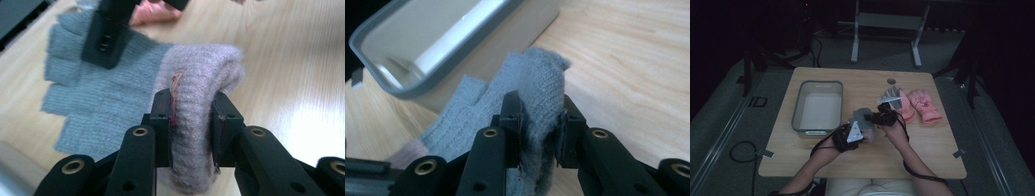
Question: The spot at [303, 24] closer than 0.3 m to the lens? (yes/no)
Answer: Yes.

Question: For this image, determine the depth of the spot at [311, 139]. Tell me briefly.
Answer: Close to 0.16 m.

Question: depth of the spot at [329, 74]
Tell me briefly.
Answer: 0.19 m, roughly.

